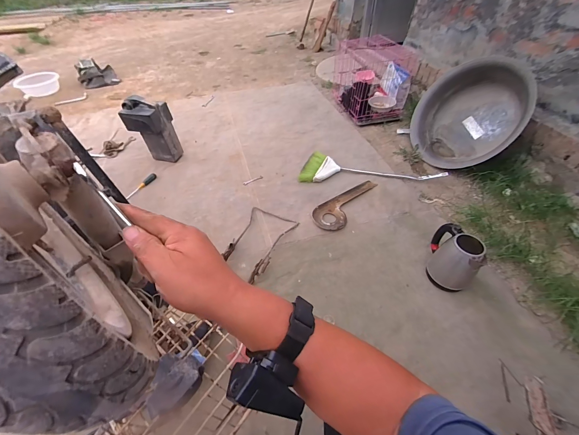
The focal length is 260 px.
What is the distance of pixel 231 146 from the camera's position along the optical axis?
68.15 inches

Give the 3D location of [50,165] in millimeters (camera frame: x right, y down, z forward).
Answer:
(-213, -46, 236)

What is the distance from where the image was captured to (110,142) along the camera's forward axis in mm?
1727

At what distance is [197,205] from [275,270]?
0.586 m

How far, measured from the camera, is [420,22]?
1.927 meters

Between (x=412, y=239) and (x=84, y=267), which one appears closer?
(x=84, y=267)

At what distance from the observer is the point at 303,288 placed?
41.87 inches

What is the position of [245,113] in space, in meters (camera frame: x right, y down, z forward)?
(-0.353, -0.838, 2.123)

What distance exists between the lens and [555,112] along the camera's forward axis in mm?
1283

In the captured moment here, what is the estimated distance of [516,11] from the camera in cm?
140.6

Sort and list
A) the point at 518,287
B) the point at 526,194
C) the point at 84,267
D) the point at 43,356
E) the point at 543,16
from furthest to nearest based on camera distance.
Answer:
the point at 543,16
the point at 526,194
the point at 518,287
the point at 84,267
the point at 43,356

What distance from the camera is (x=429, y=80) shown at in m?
1.947

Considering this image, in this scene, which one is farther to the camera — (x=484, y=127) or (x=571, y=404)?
(x=484, y=127)

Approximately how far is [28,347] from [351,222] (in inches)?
48.08

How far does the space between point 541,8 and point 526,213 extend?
1.085 m

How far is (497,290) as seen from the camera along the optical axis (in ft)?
3.177

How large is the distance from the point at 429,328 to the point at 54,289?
40.60 inches

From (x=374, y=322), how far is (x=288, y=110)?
1.715 meters

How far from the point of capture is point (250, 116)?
2.060m

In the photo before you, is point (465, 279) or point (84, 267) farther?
point (465, 279)

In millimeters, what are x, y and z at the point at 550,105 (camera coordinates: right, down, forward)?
(1320, -564, 1339)

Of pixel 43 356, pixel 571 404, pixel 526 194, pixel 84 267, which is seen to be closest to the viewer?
pixel 43 356

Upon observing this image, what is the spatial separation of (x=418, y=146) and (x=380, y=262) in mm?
979
